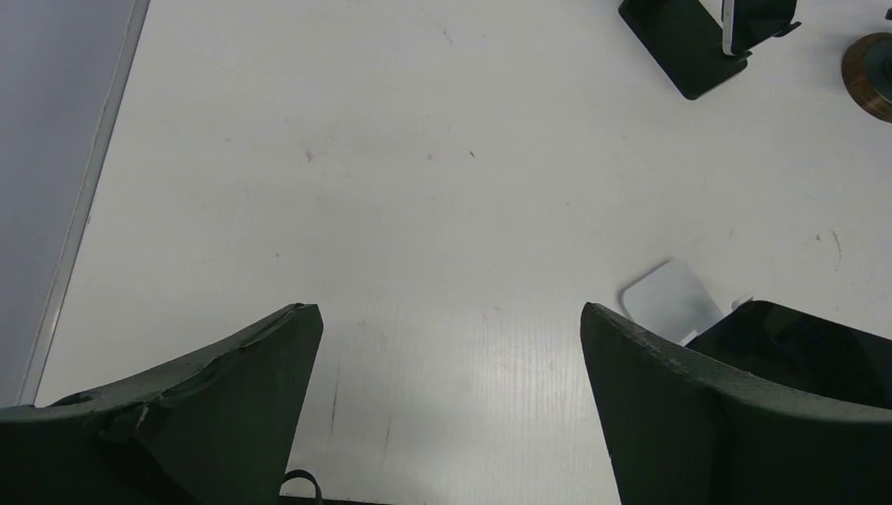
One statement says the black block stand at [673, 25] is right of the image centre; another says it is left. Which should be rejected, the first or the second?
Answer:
the second
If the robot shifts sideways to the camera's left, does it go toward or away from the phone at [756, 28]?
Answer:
away from
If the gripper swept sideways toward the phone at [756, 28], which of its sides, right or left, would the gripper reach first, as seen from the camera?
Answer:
left
